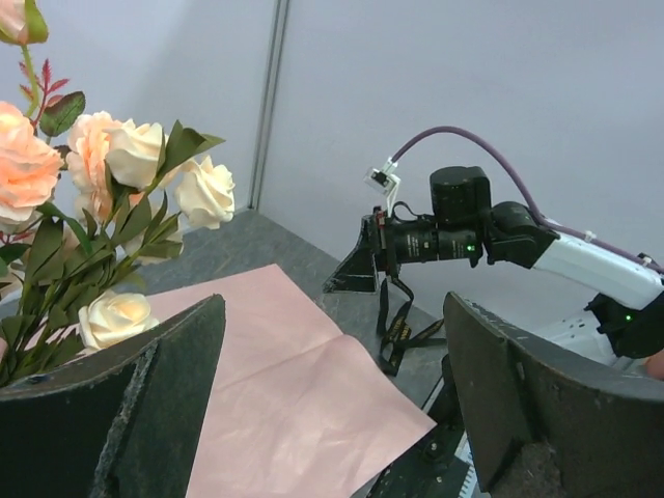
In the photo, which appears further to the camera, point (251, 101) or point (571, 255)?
point (251, 101)

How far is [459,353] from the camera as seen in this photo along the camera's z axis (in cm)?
13.0

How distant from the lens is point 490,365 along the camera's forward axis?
10.3cm

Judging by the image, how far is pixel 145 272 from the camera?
2.925 feet

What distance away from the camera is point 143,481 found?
0.283ft

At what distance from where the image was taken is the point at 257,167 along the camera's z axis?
46.90 inches

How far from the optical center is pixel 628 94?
2.261ft

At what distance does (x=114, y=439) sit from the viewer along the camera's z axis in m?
0.075

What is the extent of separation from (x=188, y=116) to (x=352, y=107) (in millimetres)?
381

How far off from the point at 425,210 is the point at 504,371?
89.8cm

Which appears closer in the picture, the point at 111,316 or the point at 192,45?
the point at 111,316

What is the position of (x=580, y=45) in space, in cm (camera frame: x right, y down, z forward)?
(42.3, -35.9, 69.9)

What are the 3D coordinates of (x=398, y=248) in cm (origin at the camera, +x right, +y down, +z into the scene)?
(7.9, -0.3, 52.9)

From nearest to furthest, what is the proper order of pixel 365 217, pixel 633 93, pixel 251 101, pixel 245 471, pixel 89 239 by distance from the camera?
pixel 89 239 → pixel 365 217 → pixel 245 471 → pixel 633 93 → pixel 251 101

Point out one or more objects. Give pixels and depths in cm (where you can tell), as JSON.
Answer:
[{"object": "black ribbon", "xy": [399, 331], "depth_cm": 91.8}, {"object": "roses", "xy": [114, 177]}]

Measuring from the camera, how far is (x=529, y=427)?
0.082 metres

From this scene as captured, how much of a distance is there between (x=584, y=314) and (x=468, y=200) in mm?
306

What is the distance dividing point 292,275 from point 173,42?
560 mm
